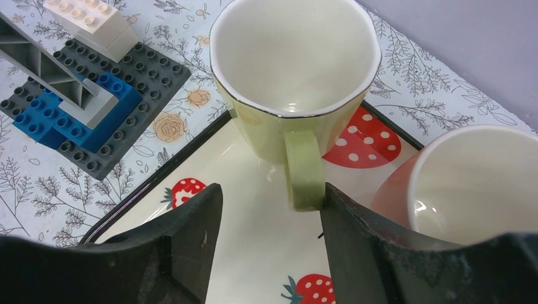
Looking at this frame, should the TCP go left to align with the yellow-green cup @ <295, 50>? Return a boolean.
false
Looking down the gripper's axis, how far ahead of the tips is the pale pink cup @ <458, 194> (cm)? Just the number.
1.1
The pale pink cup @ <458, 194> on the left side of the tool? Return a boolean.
false
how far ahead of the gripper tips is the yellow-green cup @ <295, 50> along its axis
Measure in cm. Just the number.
7.5
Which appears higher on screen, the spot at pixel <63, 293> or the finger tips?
the finger tips
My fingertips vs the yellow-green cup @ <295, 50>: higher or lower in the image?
lower
